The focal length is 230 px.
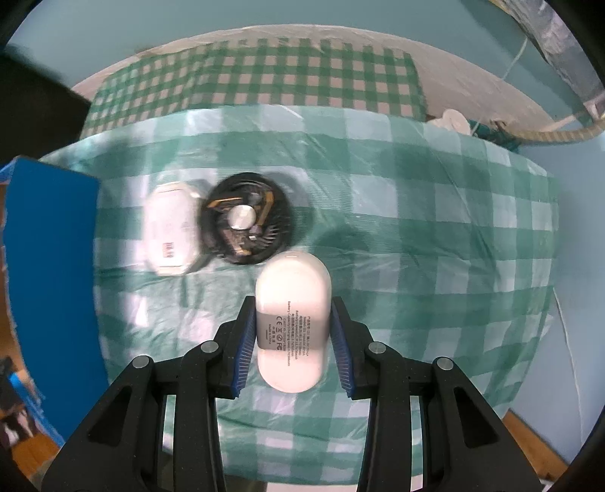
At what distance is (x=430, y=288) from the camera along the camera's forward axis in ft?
0.505

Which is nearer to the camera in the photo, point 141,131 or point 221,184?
point 221,184

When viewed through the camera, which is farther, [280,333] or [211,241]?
[211,241]

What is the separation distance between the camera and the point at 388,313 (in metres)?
0.157

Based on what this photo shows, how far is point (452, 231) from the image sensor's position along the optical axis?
0.152 m

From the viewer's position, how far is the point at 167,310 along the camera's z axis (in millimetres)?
170

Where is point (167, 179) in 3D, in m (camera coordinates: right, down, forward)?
(-0.104, -0.054, 0.169)

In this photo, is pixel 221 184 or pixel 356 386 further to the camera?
pixel 221 184

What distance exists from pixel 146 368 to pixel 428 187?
19.9 cm

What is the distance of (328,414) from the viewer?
0.529 feet

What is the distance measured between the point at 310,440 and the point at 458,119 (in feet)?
2.976

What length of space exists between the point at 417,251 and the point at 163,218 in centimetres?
18.6

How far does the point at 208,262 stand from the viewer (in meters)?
0.167

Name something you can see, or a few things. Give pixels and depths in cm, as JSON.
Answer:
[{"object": "white octagonal case", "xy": [172, 233], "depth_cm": 14.8}, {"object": "green-checked cloth", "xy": [416, 246], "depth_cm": 15.5}]

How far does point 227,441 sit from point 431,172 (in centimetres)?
31.1

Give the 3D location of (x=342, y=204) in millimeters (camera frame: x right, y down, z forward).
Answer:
(34, -28, 159)

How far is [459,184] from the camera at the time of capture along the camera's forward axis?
15.0cm

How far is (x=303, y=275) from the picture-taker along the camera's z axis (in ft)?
0.330
